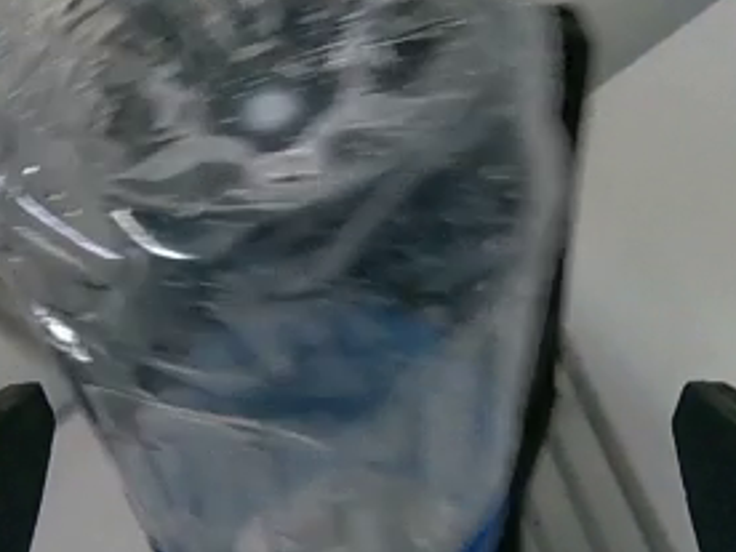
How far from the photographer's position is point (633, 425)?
0.579m

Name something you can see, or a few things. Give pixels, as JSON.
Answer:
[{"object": "bottle", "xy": [268, 321]}]

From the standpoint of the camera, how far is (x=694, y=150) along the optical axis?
688mm

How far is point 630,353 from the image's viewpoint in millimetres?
612

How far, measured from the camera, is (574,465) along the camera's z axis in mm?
586

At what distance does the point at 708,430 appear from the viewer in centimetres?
13.6

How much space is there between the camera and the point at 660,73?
76.2 centimetres

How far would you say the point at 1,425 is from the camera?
132 millimetres
